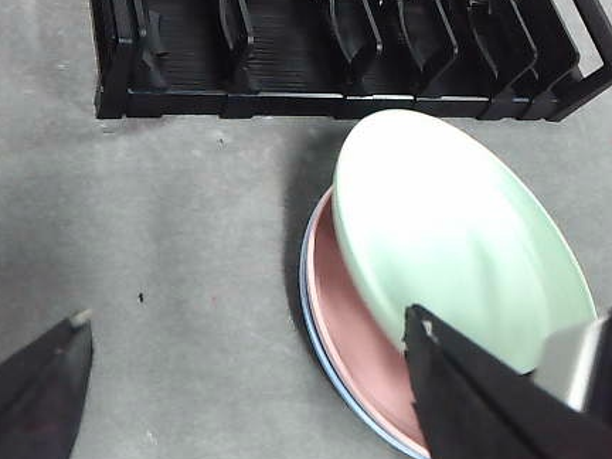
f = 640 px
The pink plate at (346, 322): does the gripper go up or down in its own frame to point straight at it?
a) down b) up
a) down
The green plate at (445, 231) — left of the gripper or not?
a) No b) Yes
a) No
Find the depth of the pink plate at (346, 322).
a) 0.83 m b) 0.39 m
b) 0.39 m
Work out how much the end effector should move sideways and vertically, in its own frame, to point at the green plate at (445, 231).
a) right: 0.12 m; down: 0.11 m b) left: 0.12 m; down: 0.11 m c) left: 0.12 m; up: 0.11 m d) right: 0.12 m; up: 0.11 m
a) right: 0.12 m; down: 0.11 m
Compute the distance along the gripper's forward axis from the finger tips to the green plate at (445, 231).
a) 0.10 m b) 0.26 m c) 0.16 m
b) 0.26 m
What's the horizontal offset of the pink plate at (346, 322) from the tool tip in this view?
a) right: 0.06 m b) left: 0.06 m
a) right: 0.06 m
